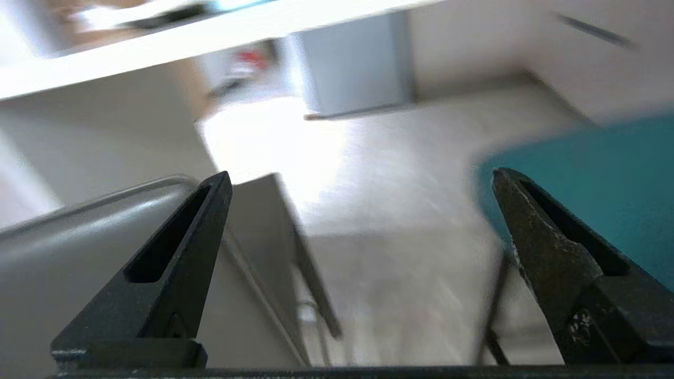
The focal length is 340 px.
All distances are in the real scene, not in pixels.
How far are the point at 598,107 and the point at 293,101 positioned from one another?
2.084 metres

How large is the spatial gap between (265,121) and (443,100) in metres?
1.294

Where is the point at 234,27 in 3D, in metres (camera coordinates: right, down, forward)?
(-0.128, -0.202, 0.415)

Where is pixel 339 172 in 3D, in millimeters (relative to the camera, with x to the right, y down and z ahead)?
(9, -90, 1679)

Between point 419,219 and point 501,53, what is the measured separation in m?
1.296

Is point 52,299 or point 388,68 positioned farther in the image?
point 388,68

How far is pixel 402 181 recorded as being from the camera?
1.487m

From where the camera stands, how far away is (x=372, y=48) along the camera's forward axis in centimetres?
196.9

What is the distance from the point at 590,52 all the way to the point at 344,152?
3.727 feet

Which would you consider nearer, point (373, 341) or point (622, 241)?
point (622, 241)

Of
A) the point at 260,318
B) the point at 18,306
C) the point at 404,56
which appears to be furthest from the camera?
the point at 404,56

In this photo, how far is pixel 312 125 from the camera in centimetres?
226.5

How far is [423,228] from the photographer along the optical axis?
1.216 metres

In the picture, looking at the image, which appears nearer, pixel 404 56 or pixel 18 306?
pixel 18 306

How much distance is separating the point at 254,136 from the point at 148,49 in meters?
1.963

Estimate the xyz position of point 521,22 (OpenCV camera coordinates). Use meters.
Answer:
(1.005, -0.918, 1.828)

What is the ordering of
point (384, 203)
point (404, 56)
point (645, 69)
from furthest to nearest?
point (404, 56), point (384, 203), point (645, 69)

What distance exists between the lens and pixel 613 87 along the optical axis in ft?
3.794

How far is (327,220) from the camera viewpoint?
1.394 meters

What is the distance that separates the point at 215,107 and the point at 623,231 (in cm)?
326.7

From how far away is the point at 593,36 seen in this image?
124.7 centimetres

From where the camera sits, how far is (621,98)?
1.116 meters

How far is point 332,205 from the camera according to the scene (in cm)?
147.0
